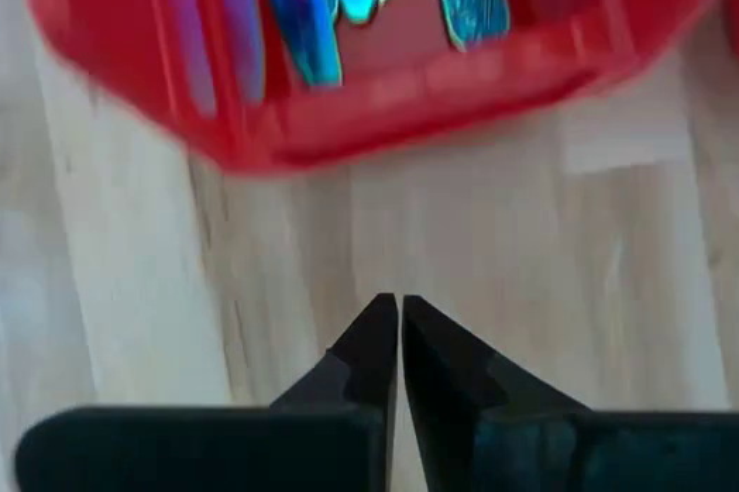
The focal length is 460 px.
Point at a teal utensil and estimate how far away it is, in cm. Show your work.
Position in the image: (487, 11)
Edge pixels: (446, 18), (508, 8)
Size in the image = √((508 - 446)² + (18 - 8)²) = 63 px
Physical size ≈ 2.1 cm
Depth = focal length × physical size / size in the image = 460 × 2.1 / 63 = 15.3 cm
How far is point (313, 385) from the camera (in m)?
0.06
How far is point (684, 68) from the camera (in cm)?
14.6
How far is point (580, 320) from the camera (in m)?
0.15
